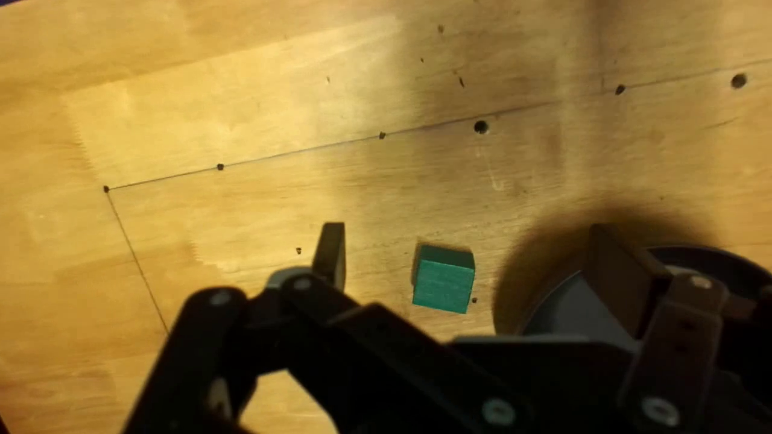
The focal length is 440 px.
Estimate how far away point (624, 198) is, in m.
0.348
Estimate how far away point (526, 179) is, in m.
0.354
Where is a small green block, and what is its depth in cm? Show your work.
Position in the image: (446, 266)
Edge pixels: (439, 309), (448, 249)
Size in the image = √((448 - 439)² + (309 - 249)²) = 61 px
Actual size ≈ 5.2 cm
Depth = focal length × actual size / size in the image = 440 × 5.2 / 61 = 37.5 cm
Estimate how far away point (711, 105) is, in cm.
32.2
